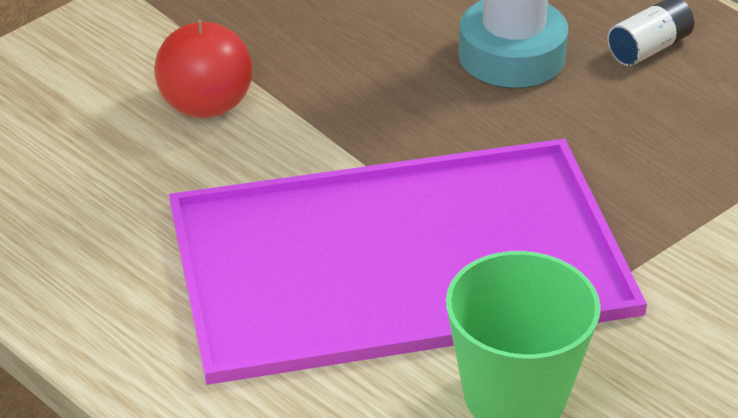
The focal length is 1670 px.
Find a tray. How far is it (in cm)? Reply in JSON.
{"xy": [378, 253], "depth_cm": 110.0}
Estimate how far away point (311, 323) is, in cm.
105.1
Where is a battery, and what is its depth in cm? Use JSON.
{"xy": [650, 31], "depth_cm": 124.9}
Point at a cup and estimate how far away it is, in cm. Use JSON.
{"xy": [520, 322], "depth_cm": 101.5}
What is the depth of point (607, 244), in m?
1.100
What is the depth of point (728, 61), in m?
1.269
